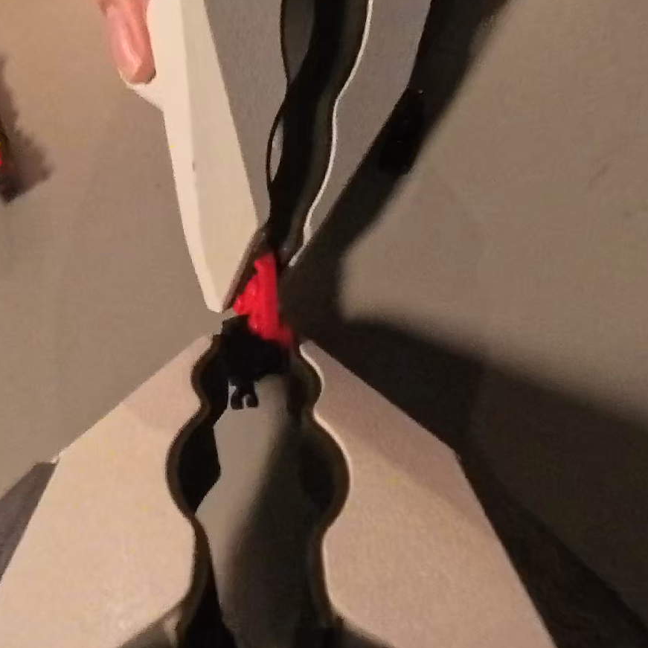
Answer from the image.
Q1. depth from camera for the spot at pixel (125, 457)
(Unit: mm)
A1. Roughly 91mm

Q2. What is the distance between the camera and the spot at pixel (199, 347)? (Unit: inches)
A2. Roughly 5in

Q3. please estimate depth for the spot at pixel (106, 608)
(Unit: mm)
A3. Roughly 65mm

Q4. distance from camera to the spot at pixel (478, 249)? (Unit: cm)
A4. Roughly 16cm

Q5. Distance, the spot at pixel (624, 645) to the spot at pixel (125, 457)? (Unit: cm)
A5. Roughly 7cm

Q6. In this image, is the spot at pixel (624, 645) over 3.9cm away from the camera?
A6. Yes

